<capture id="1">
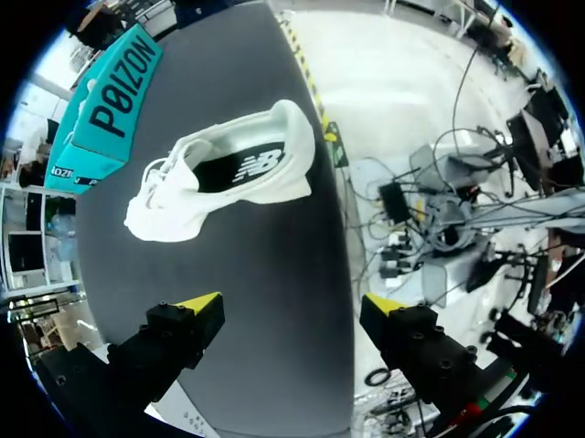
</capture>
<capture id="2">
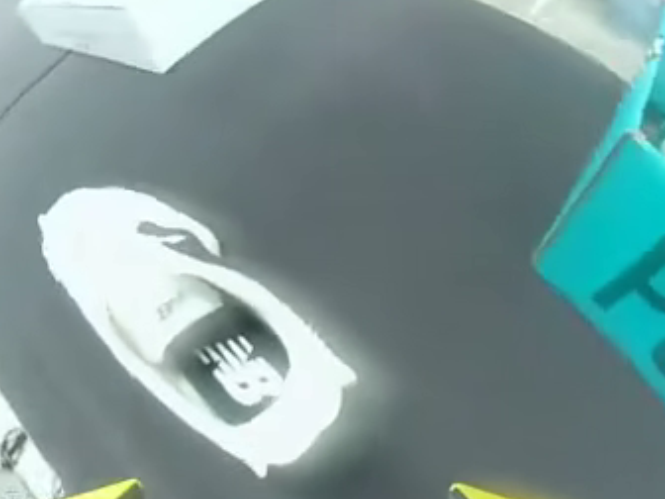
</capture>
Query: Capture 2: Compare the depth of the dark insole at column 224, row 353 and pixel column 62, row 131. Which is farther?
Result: pixel column 62, row 131
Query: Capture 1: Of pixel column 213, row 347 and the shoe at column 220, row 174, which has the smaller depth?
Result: shoe at column 220, row 174
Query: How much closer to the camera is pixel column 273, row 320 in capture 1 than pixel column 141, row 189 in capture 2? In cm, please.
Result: 11.3
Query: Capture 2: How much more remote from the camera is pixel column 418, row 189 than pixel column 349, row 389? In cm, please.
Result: 6.8
